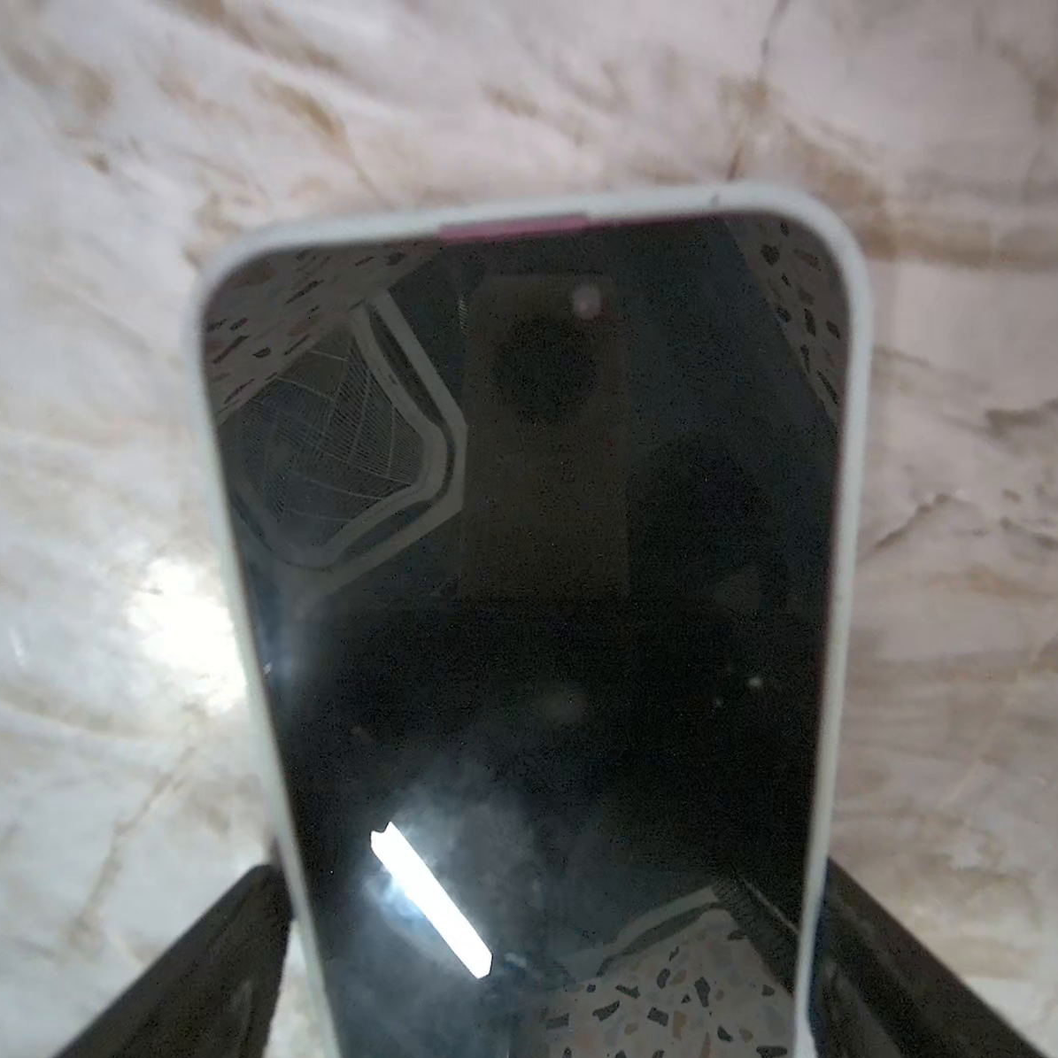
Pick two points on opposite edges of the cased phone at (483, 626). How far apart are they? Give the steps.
True span ~ 8.6 cm
Opposite edges: (238, 629), (848, 623)
Span in the image = sqrt((848 - 238)**2 + (629 - 623)**2) = 610 px
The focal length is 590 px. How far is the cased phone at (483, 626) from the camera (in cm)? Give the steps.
Distance = focal length * true span / span in the image = 590 * 8.6 / 610 = 8.3 cm
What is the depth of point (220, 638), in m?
0.086
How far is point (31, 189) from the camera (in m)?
0.072
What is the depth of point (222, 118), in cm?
7.0
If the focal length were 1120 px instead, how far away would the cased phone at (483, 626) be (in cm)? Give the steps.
Distance = focal length * true span / span in the image = 1120 * 8.6 / 610 = 15.8 cm
